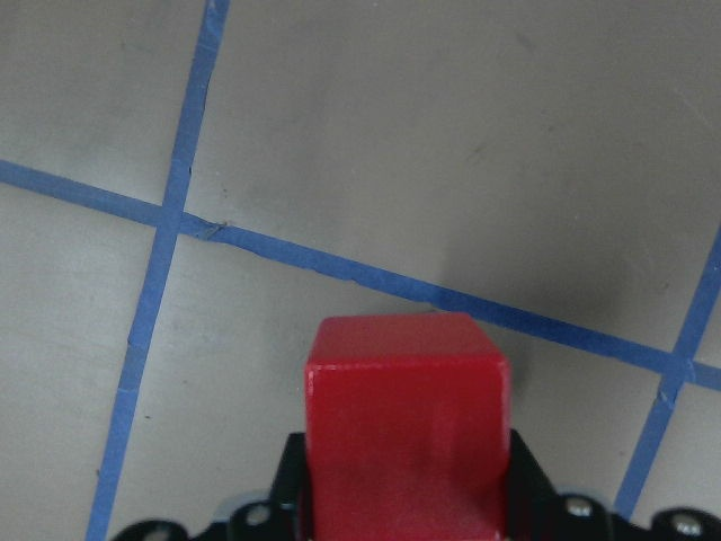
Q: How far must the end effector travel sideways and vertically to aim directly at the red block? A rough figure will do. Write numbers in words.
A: Right one millimetre; up sixteen millimetres.
